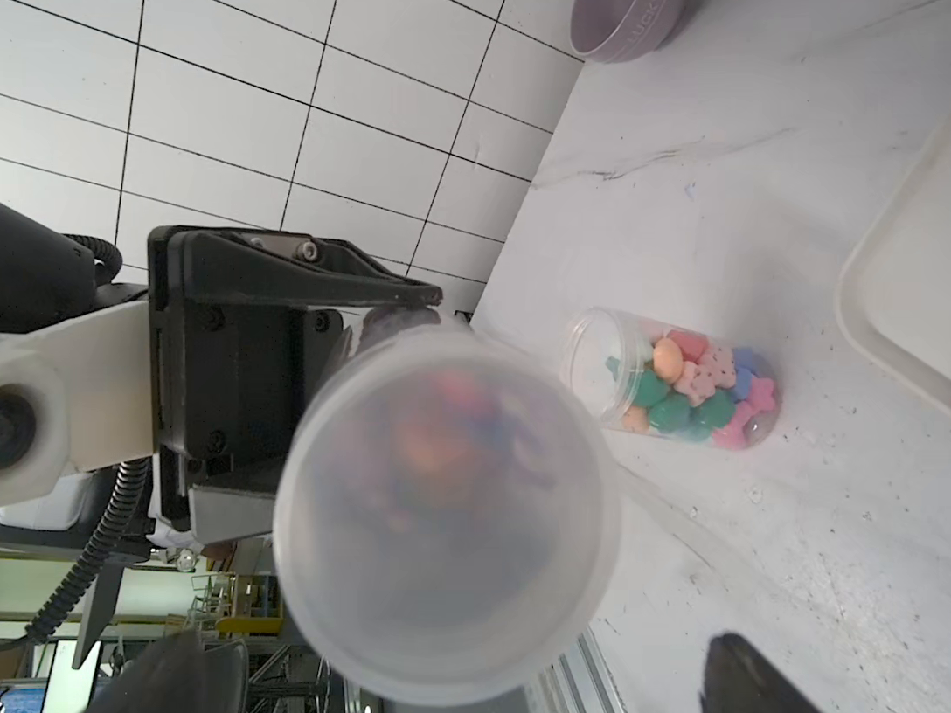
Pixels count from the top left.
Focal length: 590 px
Based on this wrist cam shot, is the white tray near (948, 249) left of where the TCP is now?

nope

Tool tip moves 40 cm along its heading. Still short of the white tray afterwards?

nope

